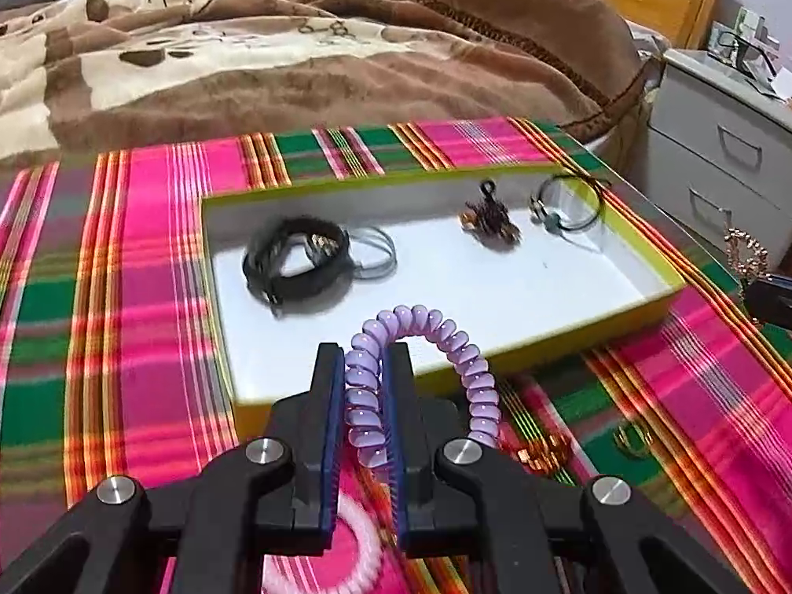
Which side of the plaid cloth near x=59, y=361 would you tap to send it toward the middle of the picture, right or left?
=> left
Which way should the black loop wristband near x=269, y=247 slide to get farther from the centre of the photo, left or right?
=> left
